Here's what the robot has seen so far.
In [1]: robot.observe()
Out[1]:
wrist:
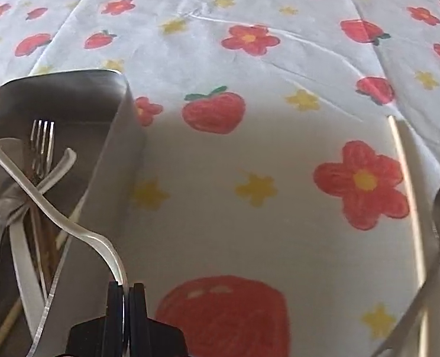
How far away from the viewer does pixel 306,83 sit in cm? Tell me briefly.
I'd estimate 29.8 centimeters.
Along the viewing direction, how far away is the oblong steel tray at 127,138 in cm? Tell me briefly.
The oblong steel tray at 127,138 sits about 22.8 centimeters away.
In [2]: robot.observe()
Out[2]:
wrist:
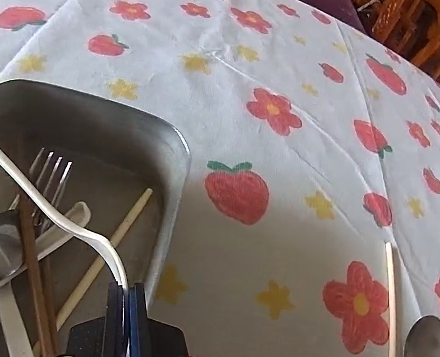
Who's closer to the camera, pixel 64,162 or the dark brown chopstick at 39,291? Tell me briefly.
Going with the dark brown chopstick at 39,291.
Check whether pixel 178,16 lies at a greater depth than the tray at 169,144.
Yes
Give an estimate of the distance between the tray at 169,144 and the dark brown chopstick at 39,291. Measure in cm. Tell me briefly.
Looks like 10.6 centimeters.
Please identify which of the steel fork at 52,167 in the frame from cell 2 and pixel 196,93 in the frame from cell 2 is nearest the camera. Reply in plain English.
Closer: the steel fork at 52,167 in the frame from cell 2
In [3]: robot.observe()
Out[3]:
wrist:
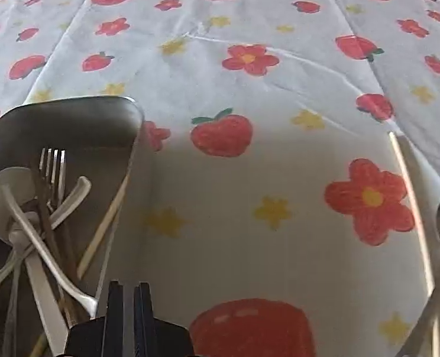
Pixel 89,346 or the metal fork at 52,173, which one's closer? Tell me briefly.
Closer: pixel 89,346
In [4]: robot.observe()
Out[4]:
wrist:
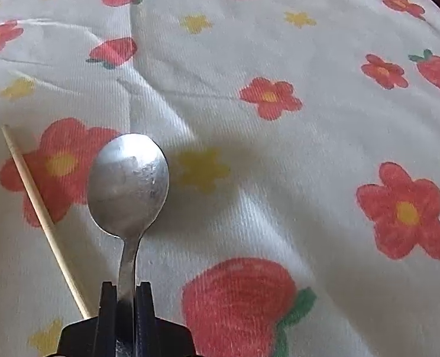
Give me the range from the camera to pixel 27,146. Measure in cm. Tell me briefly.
Pixel 27,146 sits about 18.6 centimeters away.
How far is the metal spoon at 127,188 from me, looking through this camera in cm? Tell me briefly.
Maybe 14.9 centimeters.
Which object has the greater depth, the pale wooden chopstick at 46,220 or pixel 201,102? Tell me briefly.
It's pixel 201,102.
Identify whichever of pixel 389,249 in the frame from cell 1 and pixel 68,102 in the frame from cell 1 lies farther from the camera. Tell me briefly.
Pixel 68,102 in the frame from cell 1 is farther.
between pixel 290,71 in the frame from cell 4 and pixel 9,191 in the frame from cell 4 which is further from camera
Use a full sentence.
The more distant is pixel 290,71 in the frame from cell 4.
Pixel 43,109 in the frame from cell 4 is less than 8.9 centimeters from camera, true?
No
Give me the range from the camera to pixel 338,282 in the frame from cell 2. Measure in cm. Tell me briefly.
I'd say 24.9 centimeters.
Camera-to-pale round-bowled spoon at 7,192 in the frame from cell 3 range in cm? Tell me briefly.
Depth: 22.5 centimeters.
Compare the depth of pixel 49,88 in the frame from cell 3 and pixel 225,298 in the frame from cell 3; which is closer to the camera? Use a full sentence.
Pixel 225,298 in the frame from cell 3 is the nearer one.
